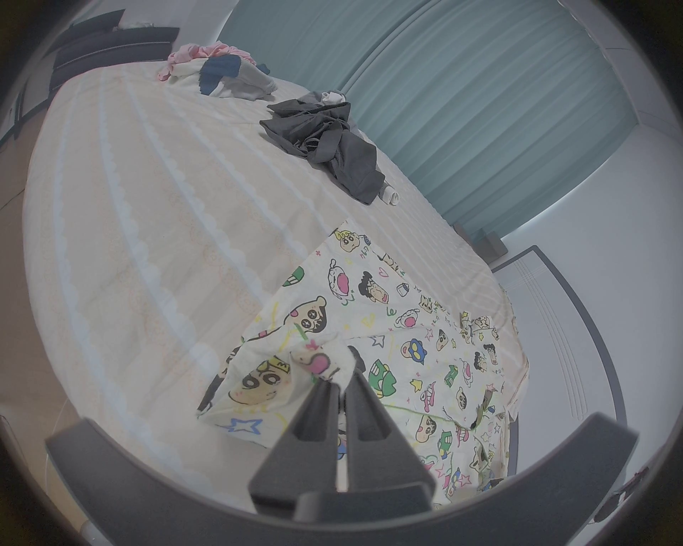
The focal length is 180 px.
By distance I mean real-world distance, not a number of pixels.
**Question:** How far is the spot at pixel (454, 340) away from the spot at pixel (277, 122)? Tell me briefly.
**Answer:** 59.3 centimetres

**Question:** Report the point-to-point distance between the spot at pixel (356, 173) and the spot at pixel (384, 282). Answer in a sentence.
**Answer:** I get 25.2 centimetres.

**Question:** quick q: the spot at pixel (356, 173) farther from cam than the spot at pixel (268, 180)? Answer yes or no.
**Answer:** yes

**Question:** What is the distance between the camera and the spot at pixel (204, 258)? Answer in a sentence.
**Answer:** The camera is 15.2 centimetres from the spot at pixel (204, 258).

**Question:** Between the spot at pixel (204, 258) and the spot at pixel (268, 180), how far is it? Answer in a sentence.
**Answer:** I'd say 17.1 centimetres.

